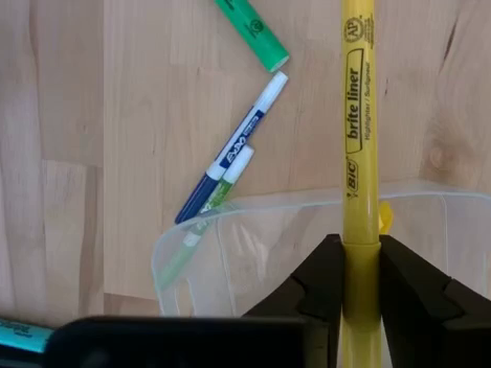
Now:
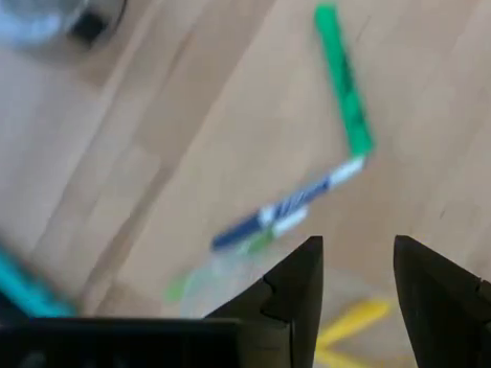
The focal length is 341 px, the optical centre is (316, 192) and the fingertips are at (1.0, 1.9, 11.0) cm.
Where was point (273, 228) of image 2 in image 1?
[226, 177]
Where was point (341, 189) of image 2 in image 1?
[276, 108]
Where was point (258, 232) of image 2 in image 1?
[214, 190]
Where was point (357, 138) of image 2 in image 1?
[266, 49]
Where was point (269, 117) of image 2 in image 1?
[166, 67]
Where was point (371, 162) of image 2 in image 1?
[292, 69]
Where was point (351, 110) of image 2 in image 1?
[244, 20]
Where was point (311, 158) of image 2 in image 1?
[230, 93]
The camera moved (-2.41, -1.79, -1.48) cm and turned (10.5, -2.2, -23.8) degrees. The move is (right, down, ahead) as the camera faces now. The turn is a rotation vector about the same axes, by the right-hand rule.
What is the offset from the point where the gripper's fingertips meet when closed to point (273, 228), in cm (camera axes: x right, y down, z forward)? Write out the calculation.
In image 1: (226, 177)
Lens distortion: small
With the camera's turn undone = (226, 177) rotated by (-10.5, 2.2, 23.8) degrees = (240, 206)
Parallax in x = 240 − 273 = -33 px
Pixels from centre = 240 − 316 = -76 px
Depth = (focal length × move right − pixels from centre × move ahead) / parallax = (341 × (-2.41) − (-76) × (-1.48)) / (-33) = (-821.81 − 112.48) / (-33) = -934.29 / (-33) = 28.3 cm
Right of the camera = (x − centre x) × depth / focal length = (273 − 316) × 28.3 / 341 = -3.6 cm
Down from the camera = (y − centre y) × depth / focal length = (228 − 192) × 28.3 / 341 = 3.0 cm
From the fingertips = (right, down, depth) − fingertips = (-3.6, 3.0, 28.3) − (1.0, 1.9, 11.0) = (-4.6, 1.1, 17.3) cm
Would closing now pinch that exact spot? no
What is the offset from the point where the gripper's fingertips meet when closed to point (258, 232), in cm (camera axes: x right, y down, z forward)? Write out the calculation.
In image 1: (214, 190)
Lens distortion: small
With the camera's turn undone = (214, 190) rotated by (-10.5, 2.2, 23.8) degrees = (224, 213)
Parallax in x = 224 − 258 = -34 px
Pixels from centre = 224 − 316 = -92 px
Depth = (focal length × move right − pixels from centre × move ahead) / parallax = (341 × (-2.41) − (-92) × (-1.48)) / (-34) = (-821.81 − 136.16) / (-34) = -957.97 / (-34) = 28.2 cm
Right of the camera = (x − centre x) × depth / focal length = (258 − 316) × 28.2 / 341 = -4.8 cm
Down from the camera = (y − centre y) × depth / focal length = (232 − 192) × 28.2 / 341 = 3.3 cm
From the fingertips = (right, down, depth) − fingertips = (-4.8, 3.3, 28.2) − (1.0, 1.9, 11.0) = (-5.8, 1.4, 17.2) cm
Would closing now pinch that exact spot? no
